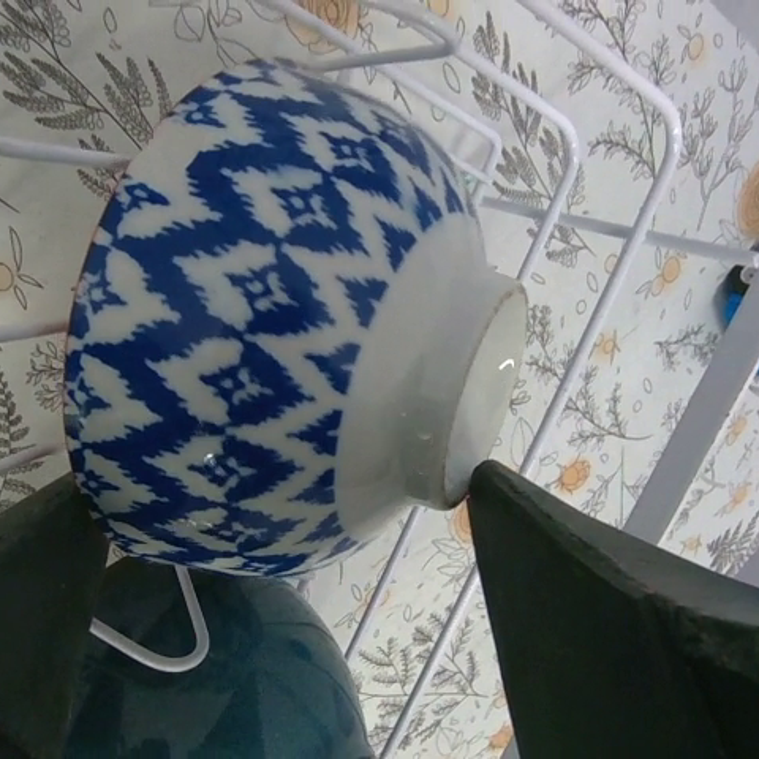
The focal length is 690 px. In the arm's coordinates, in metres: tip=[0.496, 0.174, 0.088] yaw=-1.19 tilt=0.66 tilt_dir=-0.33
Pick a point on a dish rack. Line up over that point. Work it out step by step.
Dish rack: at (717, 391)
Spot straight below the gripper: (288, 471)
Error right in the image: about 0.099 m
Error up in the image: about 0.011 m
Image right, in the arm's axes = (cos(yaw), sin(yaw)) = (cos(-1.19), sin(-1.19)) = (0.372, -0.928)
Image up, in the arm's axes = (-sin(yaw), cos(yaw)) = (0.928, 0.372)
Move = error right * image right + error up * image up = 0.099 * (0.372, -0.928) + 0.011 * (0.928, 0.372) = (0.047, -0.088) m
Goal = tip + move = (0.496, 0.174) + (0.047, -0.088) = (0.543, 0.086) m
Distance to move = sqrt(0.047^2 + (-0.088)^2) = 0.100 m
Already lined up (within 0.02 m)? 0.100 >= 0.02, so no
